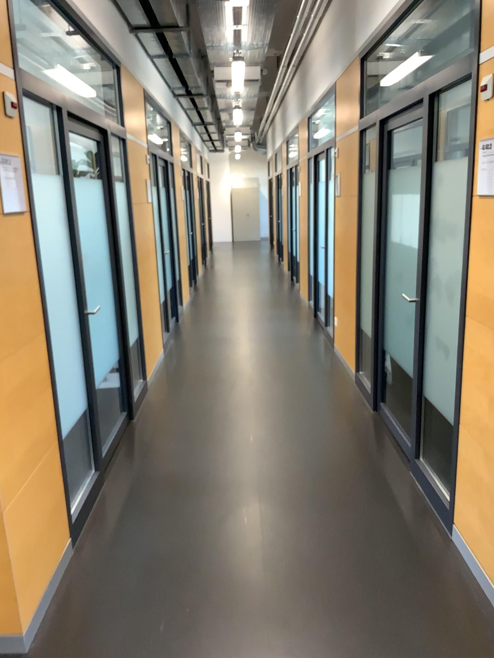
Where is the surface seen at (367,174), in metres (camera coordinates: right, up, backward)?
(0.87, 1.05, -3.95)

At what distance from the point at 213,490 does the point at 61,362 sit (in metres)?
1.13

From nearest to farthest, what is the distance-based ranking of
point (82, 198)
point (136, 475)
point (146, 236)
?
point (136, 475)
point (82, 198)
point (146, 236)

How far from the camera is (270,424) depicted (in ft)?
12.9

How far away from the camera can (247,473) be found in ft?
10.7

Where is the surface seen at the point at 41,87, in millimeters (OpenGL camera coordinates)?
(-922, 1056, -2484)

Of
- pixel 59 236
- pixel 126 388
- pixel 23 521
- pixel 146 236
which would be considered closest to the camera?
pixel 23 521

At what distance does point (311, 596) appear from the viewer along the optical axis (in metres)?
2.25

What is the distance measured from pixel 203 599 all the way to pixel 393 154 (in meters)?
2.71

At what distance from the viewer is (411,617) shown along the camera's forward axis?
2129mm

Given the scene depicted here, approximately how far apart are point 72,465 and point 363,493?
1.53 m

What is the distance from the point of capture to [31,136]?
243cm

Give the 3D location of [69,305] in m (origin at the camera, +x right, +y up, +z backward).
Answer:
(-0.88, 0.08, -2.76)

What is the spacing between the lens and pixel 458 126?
91.7 inches

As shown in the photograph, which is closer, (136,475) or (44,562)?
(44,562)

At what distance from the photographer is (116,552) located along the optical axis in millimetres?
2576

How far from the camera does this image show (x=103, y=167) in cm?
366

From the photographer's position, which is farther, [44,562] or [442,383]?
[442,383]

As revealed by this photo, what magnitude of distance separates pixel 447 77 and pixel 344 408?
2515 mm

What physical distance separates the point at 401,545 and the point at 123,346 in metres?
2.64

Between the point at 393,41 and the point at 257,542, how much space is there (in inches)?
118

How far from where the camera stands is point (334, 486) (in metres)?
3.09
